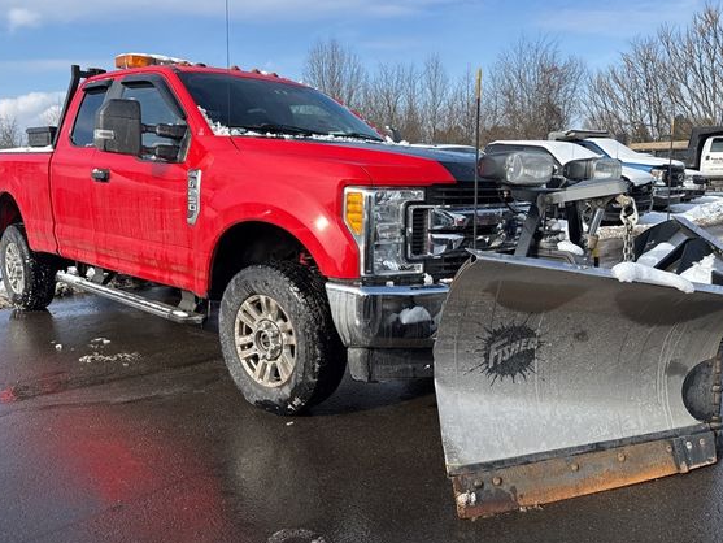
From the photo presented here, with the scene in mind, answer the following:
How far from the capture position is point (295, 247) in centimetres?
421

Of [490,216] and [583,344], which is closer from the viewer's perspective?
[583,344]

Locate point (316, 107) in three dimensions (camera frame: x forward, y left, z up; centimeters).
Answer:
(536, 35, 125)

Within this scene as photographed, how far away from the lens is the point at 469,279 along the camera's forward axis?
283cm

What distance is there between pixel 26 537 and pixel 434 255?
7.37ft

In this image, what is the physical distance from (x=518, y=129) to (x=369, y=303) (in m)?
24.1

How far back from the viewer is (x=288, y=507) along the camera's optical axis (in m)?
3.09

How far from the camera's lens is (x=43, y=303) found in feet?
23.3

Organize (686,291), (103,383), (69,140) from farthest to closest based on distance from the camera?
(69,140) > (103,383) > (686,291)

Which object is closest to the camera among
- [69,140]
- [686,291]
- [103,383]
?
[686,291]

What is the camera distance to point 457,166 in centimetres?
389

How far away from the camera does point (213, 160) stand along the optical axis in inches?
167

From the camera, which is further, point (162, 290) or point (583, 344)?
point (162, 290)

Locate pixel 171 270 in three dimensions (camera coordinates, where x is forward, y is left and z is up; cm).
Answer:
(470, 127, 0)

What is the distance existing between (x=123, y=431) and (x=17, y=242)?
146 inches

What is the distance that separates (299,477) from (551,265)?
1583mm

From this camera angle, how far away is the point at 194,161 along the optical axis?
438 centimetres

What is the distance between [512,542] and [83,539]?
5.61 feet

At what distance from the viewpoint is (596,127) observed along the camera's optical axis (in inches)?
1286

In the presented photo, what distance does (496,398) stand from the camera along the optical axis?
3.18m

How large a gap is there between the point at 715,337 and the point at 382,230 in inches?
66.9

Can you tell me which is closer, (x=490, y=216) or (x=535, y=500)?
(x=535, y=500)

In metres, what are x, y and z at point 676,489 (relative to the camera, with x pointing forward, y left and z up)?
(3.21, -1.44, -0.99)
